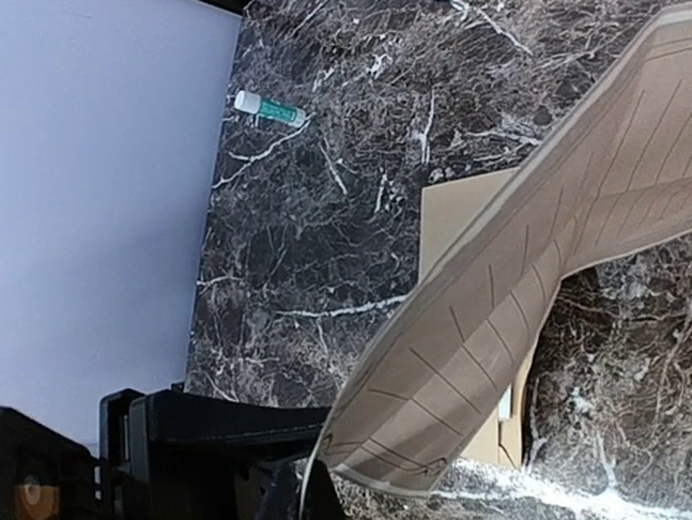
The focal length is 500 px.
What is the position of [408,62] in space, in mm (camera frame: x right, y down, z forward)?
(64, -195, 468)

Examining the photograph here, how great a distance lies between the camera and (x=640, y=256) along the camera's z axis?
0.913 ft

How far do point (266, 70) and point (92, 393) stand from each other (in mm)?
590

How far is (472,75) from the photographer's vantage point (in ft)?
1.32

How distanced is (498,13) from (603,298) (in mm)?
253

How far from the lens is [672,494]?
0.24 metres

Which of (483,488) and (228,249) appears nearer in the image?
(483,488)

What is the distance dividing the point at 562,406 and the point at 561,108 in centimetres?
20.8

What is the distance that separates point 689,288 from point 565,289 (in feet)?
0.29

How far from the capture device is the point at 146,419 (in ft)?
0.52

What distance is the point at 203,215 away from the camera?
84.7 cm

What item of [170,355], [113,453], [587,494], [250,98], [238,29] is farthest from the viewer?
[238,29]

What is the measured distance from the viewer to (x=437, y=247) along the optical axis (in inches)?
16.20

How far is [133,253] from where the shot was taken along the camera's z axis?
774 millimetres

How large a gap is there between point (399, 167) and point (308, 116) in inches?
7.43

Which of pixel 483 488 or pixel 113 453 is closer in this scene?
pixel 113 453

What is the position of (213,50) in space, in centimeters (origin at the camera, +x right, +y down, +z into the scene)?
(-24.1, -38.7, 84.7)

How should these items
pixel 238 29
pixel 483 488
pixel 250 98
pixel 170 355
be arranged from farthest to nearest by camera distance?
pixel 238 29 > pixel 170 355 > pixel 250 98 > pixel 483 488

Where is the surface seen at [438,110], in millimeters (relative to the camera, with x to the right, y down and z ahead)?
(85, -132, 430)

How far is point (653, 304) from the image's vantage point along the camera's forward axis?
0.27m

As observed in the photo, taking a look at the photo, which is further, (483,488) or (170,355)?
(170,355)

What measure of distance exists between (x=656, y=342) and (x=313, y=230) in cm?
38.3

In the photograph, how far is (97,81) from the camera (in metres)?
0.72
